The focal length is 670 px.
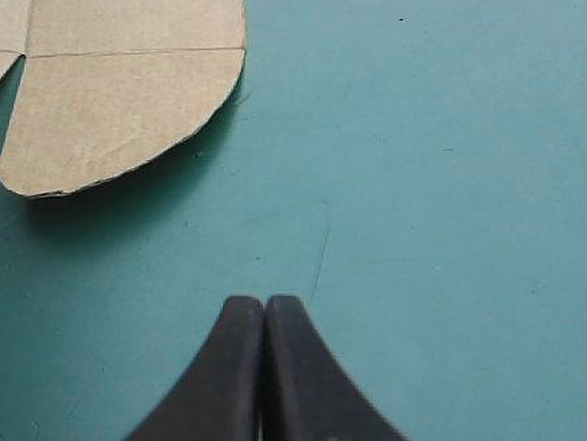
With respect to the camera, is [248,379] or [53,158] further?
[53,158]

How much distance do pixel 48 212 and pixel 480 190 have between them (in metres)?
0.17

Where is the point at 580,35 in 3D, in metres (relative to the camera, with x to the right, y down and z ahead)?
(0.128, -0.083, 0.304)

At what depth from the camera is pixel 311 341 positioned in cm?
10.2

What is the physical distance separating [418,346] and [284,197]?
0.243 feet

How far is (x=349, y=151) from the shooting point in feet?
0.90

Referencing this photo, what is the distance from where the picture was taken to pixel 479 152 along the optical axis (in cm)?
27.6

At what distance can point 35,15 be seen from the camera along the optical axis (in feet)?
0.95

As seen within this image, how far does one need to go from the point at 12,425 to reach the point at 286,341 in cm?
16.1

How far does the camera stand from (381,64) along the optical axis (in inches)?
11.55

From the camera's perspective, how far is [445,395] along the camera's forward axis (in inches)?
9.25

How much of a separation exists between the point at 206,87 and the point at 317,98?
4.8 cm

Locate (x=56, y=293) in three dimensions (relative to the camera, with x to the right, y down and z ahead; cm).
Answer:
(-8.7, 2.7, 24.4)

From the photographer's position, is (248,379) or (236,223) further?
(236,223)

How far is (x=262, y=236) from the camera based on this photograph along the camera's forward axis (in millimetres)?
257

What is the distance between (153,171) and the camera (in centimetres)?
26.7

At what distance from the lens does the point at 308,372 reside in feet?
0.30

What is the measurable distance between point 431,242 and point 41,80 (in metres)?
0.17

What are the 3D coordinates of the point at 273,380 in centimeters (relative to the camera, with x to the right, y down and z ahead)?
(-0.3, 2.3, 9.8)

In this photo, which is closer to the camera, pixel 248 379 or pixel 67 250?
pixel 248 379

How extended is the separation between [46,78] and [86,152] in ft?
0.14
